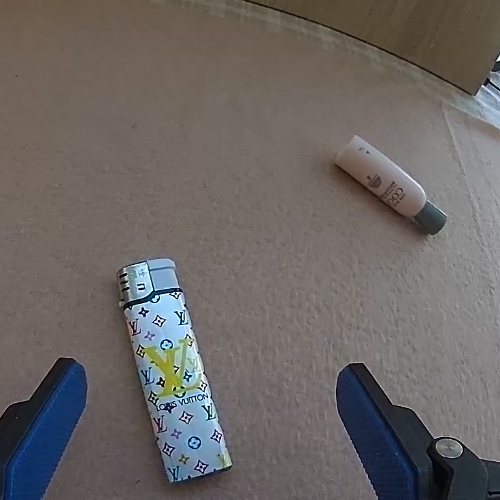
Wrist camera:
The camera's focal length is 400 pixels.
Q1. Estimate how far from the lens the small white bottle near (372, 169) is.
A1. Estimated at 198 millimeters.

Q2. How wide should I open the fingers to get around the lighter?
A2. It measures about 23 millimeters.

Q3. Say the depth of the lighter.
A3. Around 124 millimeters.

